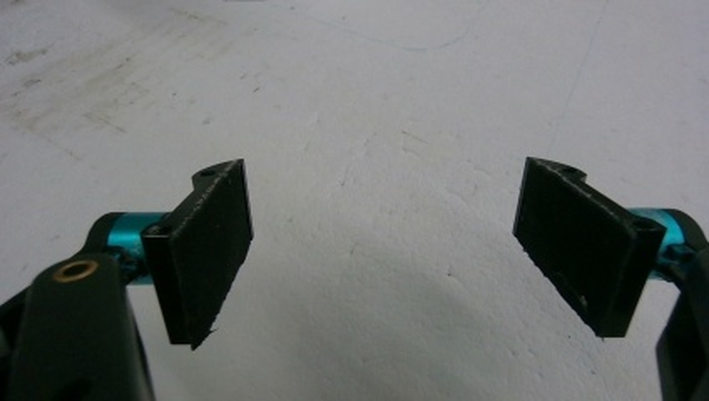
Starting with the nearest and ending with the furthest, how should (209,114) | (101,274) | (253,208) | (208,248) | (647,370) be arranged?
1. (101,274)
2. (208,248)
3. (647,370)
4. (253,208)
5. (209,114)

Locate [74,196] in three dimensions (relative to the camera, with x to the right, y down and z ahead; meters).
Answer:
(-0.120, -0.002, 0.155)

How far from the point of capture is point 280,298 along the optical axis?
0.128 metres

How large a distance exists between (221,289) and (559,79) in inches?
7.99

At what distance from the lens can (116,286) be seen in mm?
60

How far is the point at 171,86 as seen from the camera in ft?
0.652

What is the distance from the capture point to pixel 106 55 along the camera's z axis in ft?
0.709

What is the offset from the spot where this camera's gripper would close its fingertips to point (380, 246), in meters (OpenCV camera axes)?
(0.001, 0.011, 0.028)

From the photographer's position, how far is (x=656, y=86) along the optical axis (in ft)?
0.640

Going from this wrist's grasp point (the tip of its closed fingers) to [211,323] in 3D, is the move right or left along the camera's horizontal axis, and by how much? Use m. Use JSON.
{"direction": "left", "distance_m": 0.041}

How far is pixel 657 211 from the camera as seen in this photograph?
8.1 centimetres

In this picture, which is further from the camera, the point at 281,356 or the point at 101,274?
the point at 281,356

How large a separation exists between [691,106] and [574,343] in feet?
0.506

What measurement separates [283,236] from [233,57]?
128 mm

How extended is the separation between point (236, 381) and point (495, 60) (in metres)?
0.205

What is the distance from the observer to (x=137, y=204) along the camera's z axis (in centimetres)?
15.3

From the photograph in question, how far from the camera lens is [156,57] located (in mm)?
214

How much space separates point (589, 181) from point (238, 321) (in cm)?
15.4

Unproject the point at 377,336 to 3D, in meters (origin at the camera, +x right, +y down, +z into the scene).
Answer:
(0.008, 0.045, 0.121)

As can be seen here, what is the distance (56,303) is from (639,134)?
0.224 m

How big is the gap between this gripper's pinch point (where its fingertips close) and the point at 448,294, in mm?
40

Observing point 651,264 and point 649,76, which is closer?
point 651,264

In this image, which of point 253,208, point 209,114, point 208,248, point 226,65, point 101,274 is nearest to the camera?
point 101,274

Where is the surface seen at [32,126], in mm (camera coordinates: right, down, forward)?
(-161, -37, 181)

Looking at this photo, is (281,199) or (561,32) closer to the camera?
(281,199)

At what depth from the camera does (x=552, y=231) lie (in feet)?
0.303

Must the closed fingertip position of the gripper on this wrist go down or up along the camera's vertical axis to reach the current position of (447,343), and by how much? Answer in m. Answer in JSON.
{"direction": "down", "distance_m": 0.041}
